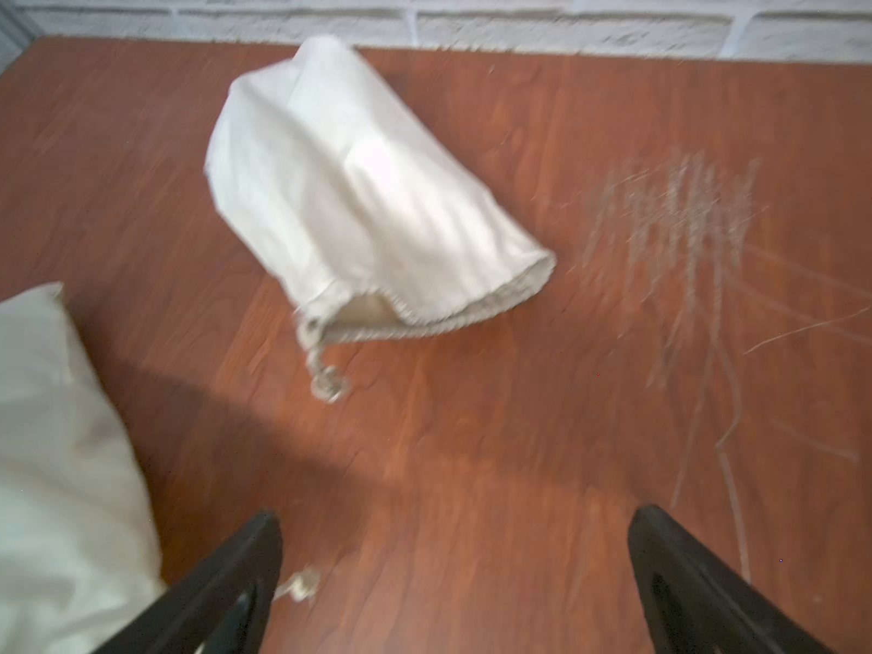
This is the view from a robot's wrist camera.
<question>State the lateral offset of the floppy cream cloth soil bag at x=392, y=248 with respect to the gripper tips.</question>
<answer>Measured left/right from the fingertips, the floppy cream cloth soil bag at x=392, y=248 sits 0.04 m left.</answer>
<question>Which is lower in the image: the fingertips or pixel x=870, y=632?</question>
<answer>In the image, pixel x=870, y=632 appears lower than the fingertips.</answer>
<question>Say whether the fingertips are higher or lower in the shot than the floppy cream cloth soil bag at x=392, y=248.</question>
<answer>In the shot, the fingertips appear lower than the floppy cream cloth soil bag at x=392, y=248.</answer>
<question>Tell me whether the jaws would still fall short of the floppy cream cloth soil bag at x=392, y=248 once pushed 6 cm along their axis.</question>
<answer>Yep.</answer>
